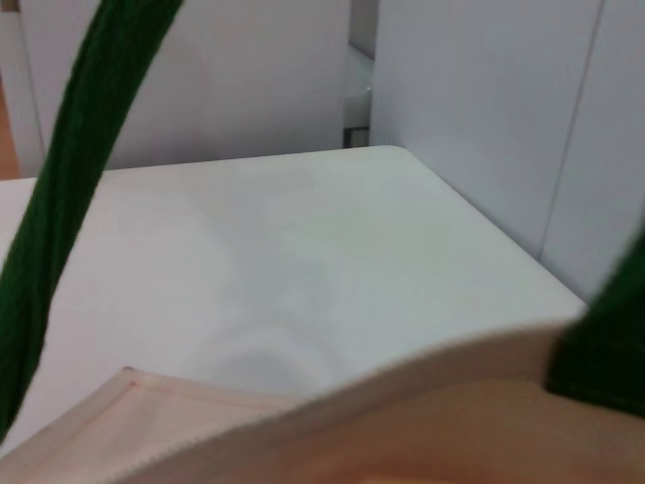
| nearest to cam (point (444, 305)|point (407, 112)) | point (444, 305) |
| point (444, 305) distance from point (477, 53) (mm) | 277 |
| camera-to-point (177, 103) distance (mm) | 707 |
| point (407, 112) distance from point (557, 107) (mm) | 286 |
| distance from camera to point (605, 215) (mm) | 484 |
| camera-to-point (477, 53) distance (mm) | 619 |
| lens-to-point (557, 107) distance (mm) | 513 |
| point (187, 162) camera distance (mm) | 751 |
